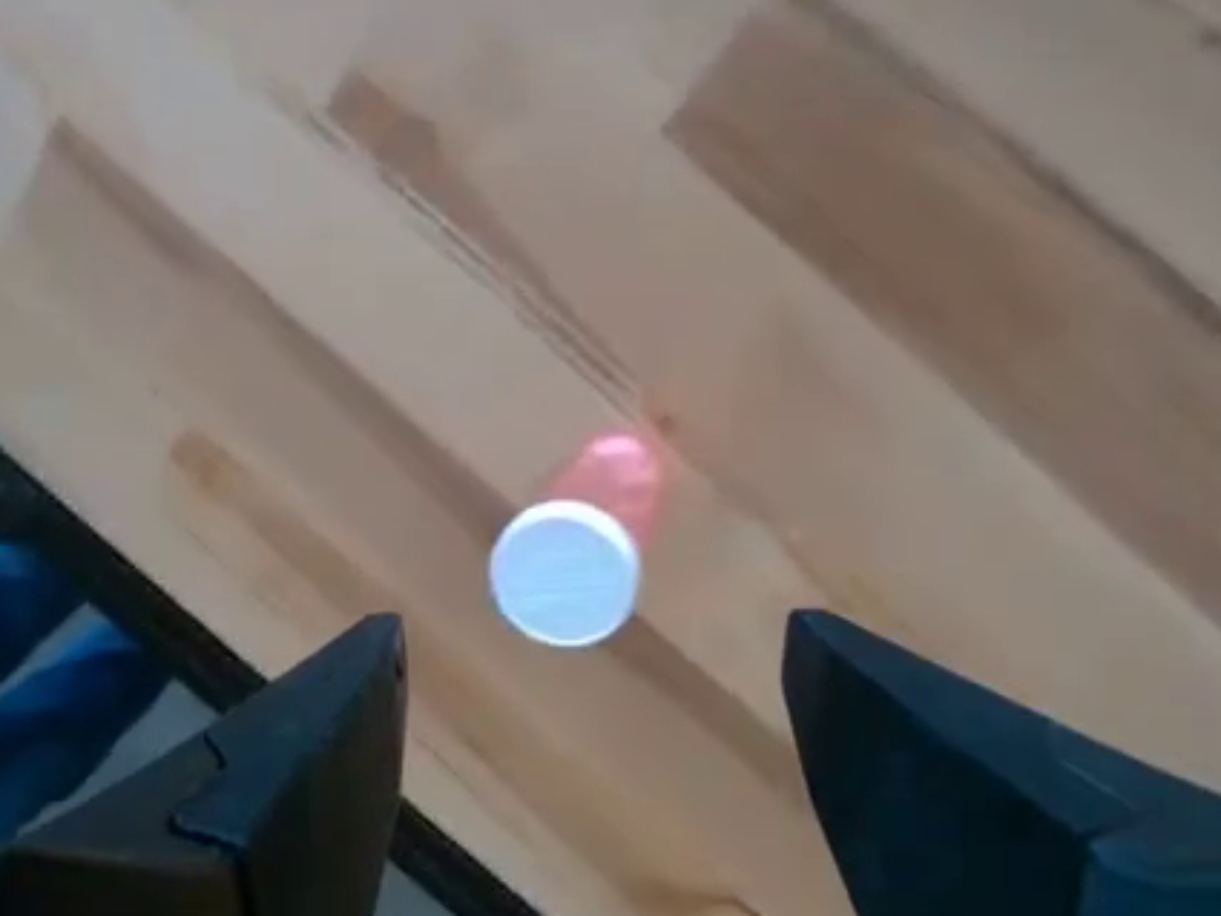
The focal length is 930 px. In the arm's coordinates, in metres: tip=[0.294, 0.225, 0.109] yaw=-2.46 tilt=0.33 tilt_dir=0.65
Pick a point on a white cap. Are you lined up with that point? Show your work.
White cap: pixel (590, 572)
Where the gripper would land: (732, 404)
Offset right in the image ≈ -0.013 m
Offset up in the image ≈ -0.011 m
Image right, in the arm's axes = (cos(yaw), sin(yaw)) = (cos(-2.46), sin(-2.46)) = (-0.777, -0.630)
Image up, in the arm's axes = (-sin(yaw), cos(yaw)) = (0.630, -0.777)
Move = offset right × image right + offset up × image up = -0.013 × (-0.777, -0.630) + (-0.011) × (0.630, -0.777) = (0.003, 0.017) m
Target = tip + move = (0.294, 0.225) + (0.003, 0.017) = (0.297, 0.242) m
Length of the move = √(0.003² + 0.017²) = 0.017 m
Lined up (within 0.02 m)? 0.017 < 0.02, so yes
